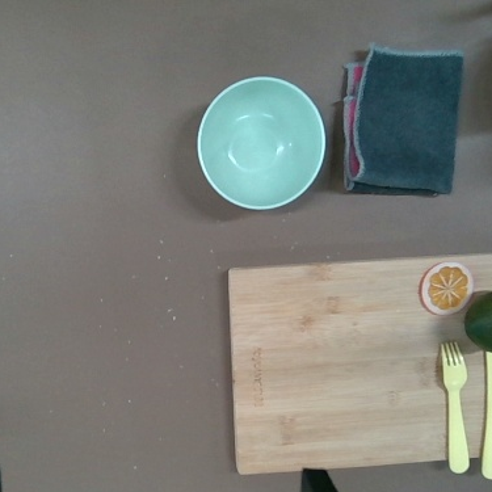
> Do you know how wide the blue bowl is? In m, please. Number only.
0.119
